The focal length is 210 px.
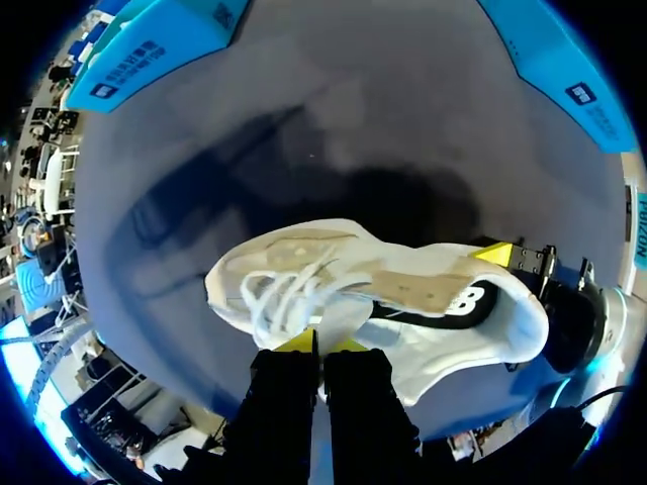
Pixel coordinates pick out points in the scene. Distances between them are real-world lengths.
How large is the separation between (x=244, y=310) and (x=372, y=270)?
98mm

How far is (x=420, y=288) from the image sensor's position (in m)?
0.102

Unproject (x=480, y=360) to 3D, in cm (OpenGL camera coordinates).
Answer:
(12.5, -8.9, -11.6)

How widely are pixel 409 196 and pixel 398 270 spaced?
3.93 inches

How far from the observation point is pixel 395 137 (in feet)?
0.574

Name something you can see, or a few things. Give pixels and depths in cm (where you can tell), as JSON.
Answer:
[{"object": "beige insole", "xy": [404, 288], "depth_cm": 10.3}, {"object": "white laces", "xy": [278, 297]}]

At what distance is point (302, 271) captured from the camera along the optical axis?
0.424 feet

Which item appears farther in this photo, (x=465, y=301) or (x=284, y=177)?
(x=284, y=177)

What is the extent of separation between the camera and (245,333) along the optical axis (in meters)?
0.239

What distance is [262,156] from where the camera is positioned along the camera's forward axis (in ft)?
0.640

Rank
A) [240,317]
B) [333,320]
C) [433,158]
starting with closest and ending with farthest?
[333,320] → [240,317] → [433,158]

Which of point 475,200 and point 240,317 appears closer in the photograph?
point 240,317

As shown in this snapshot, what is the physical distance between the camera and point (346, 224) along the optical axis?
0.605 feet

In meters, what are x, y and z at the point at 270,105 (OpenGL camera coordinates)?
(-0.054, 0.148, -0.183)

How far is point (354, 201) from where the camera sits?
0.631 feet

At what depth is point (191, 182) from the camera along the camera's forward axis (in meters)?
0.211

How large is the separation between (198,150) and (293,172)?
0.412ft

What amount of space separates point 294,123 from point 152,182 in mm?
216
